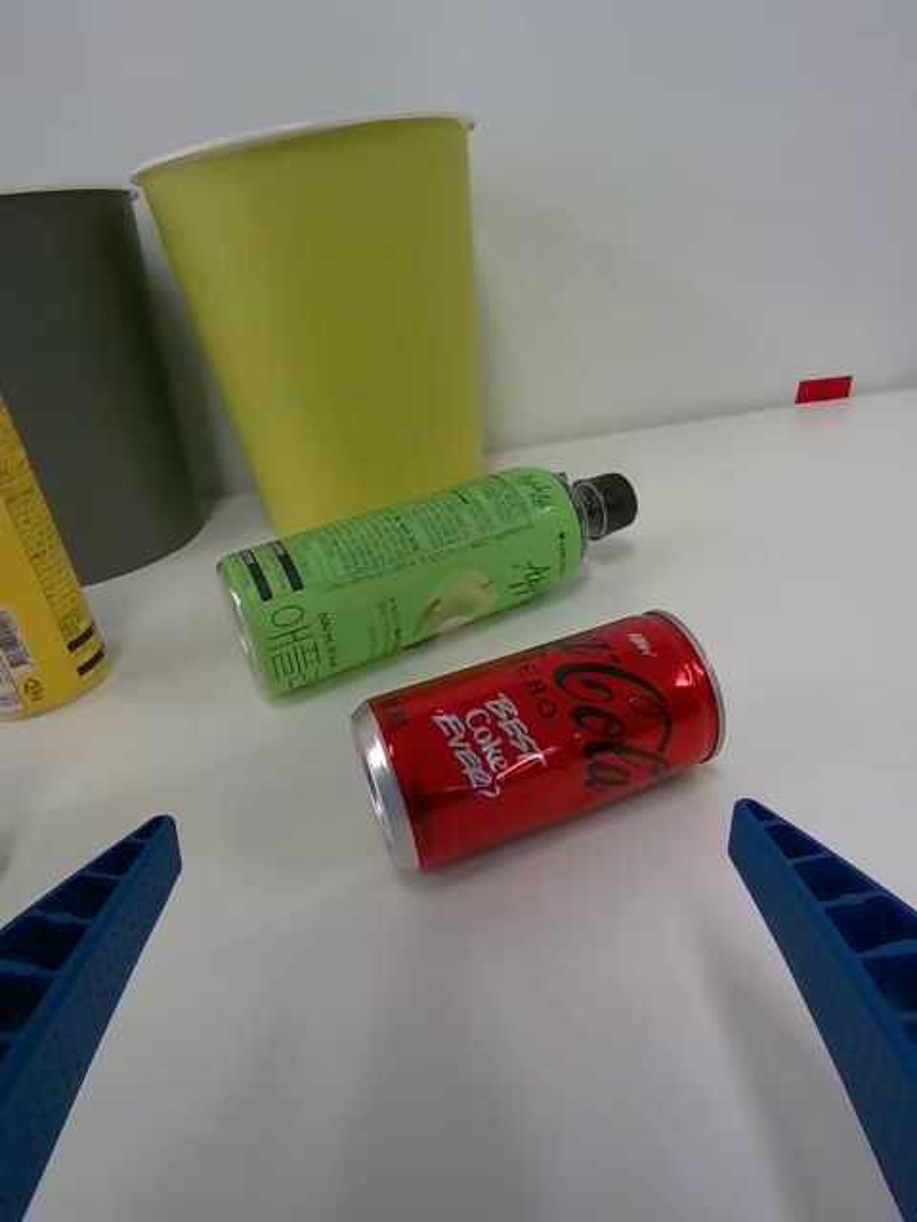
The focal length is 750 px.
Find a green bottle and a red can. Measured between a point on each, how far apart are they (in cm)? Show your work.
Green bottle: pixel (304, 608), depth ≈ 30.3 cm
Red can: pixel (444, 770), depth ≈ 20.4 cm
Offset in the image plane ≈ 7.3 cm
Depth offset = 30.3 − 20.4 = 9.9 cm
Distance = √(offset in the image plane² + depth offset²) = √(7.3² + 9.9²) = 12.3 cm
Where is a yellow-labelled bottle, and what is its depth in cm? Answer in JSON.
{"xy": [48, 642], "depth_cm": 34.1}
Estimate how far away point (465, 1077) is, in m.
0.171
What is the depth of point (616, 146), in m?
0.535
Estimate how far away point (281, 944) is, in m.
0.213
